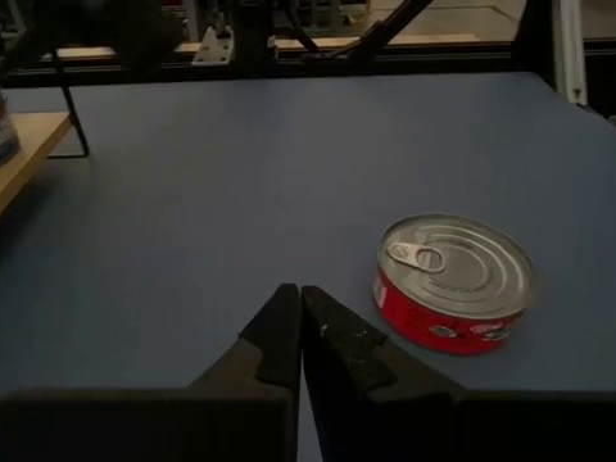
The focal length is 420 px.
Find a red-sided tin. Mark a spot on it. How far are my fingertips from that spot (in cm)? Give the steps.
Where the fingertips would meet: at (305, 307), depth ≈ 11.0 cm
Red-sided tin: at (453, 289), depth ≈ 22.4 cm
Forward = object depth − fingertip depth = 22.4 − 11.0 = 11.4 cm
Right of the fingertips ≈ 9.1 cm
Down from the fingertips ≈ 1.1 cm
Straight-line distance = √(forward² + right² + down²) = √(11.4² + 9.1² + 1.1²) = 14.6 cm
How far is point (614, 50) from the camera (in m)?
0.541
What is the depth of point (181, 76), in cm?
56.7
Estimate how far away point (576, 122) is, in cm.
43.1
